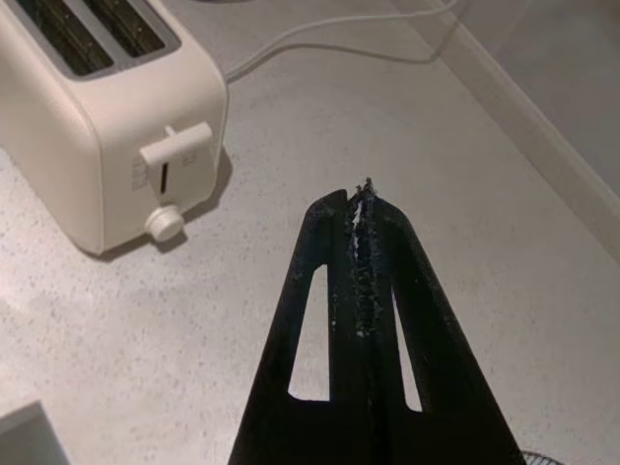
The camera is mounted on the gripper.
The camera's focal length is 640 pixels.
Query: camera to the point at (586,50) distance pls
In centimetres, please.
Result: 67.0
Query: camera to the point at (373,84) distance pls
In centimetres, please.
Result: 74.8
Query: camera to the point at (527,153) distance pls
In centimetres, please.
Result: 75.4
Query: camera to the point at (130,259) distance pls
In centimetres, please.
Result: 53.5
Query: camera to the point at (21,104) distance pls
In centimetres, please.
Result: 45.0
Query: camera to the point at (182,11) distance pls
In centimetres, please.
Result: 72.0
